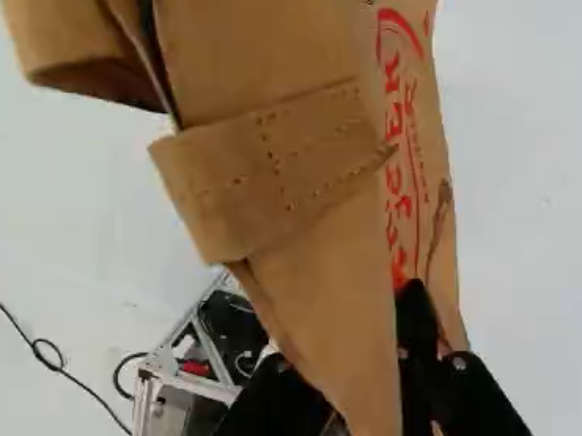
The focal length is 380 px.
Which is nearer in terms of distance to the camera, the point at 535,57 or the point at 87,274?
the point at 535,57

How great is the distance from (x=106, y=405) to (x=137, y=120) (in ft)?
3.928

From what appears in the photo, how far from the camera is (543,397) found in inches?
46.73

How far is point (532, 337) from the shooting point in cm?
110.6

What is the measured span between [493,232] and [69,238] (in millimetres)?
1335

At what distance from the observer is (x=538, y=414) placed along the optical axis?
3.997 ft

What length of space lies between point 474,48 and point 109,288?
1.372 metres

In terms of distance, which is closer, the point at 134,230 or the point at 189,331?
the point at 189,331

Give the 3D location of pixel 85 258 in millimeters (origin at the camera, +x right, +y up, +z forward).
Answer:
(-656, -131, 1420)

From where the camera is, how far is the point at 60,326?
1.583 m

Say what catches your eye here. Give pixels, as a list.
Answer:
- folded paper strip (274,166)

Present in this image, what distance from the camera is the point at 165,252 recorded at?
4.378 feet

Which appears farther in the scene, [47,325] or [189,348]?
[47,325]

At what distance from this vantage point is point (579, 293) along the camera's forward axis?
1007 millimetres

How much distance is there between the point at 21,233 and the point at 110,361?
0.540 metres

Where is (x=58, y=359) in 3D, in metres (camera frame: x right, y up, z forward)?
(-0.855, -0.532, 1.664)

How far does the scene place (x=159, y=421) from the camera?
0.843 metres

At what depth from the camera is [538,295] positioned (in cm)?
104.4
